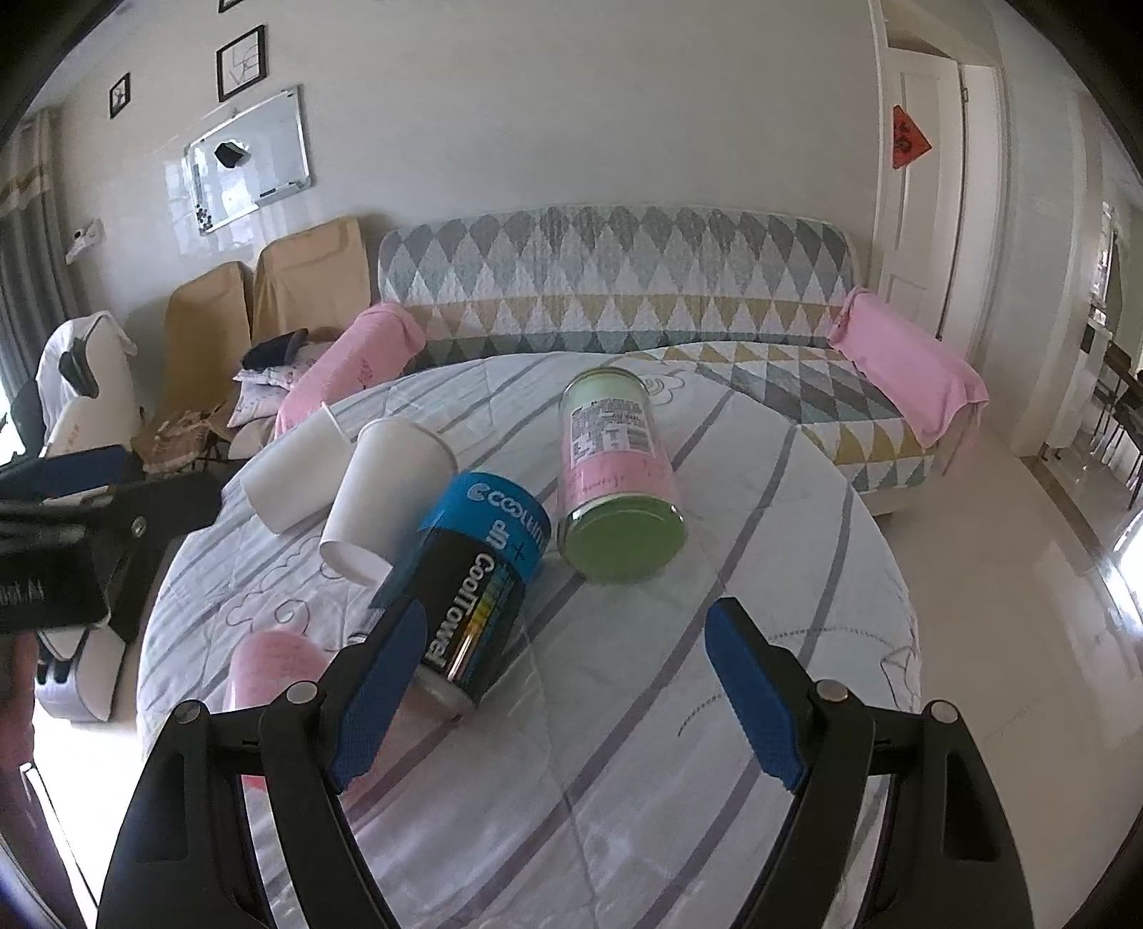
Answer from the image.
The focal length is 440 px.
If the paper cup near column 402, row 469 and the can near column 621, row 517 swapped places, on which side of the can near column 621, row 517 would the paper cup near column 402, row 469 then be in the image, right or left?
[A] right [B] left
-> A
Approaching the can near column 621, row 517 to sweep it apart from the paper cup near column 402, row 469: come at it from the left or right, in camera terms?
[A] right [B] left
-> B
